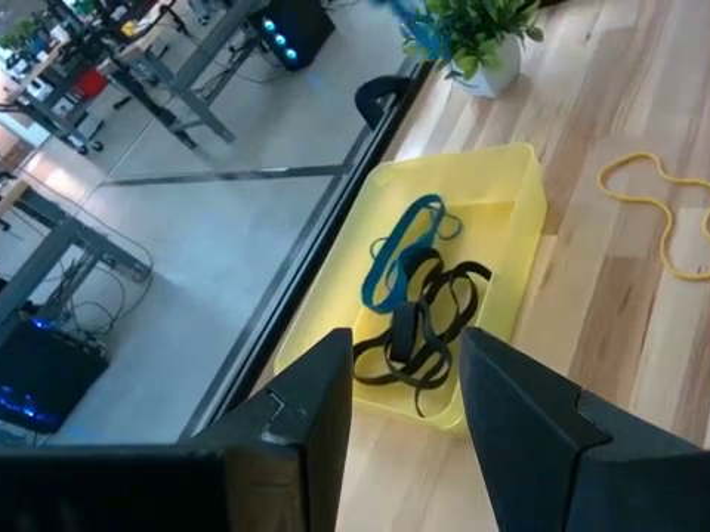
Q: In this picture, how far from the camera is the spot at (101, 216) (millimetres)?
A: approximately 4510 mm
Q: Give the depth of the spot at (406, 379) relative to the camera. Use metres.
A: approximately 0.404 m
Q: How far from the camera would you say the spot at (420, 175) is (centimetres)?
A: approximately 50.8 cm
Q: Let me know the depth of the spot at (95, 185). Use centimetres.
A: approximately 471.8 cm
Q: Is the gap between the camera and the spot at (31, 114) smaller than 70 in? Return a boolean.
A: false
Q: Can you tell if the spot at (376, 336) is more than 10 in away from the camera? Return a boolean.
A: true
